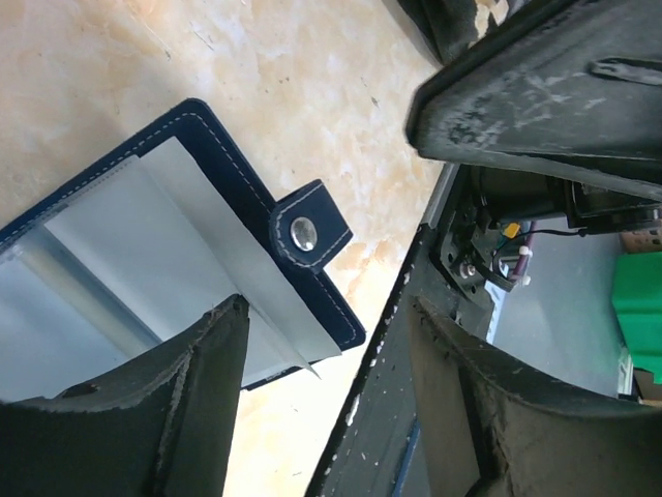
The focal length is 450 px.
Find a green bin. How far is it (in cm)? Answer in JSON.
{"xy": [645, 295], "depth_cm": 61.8}
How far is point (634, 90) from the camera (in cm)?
8.9
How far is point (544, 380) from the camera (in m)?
0.08
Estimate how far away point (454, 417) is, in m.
0.09
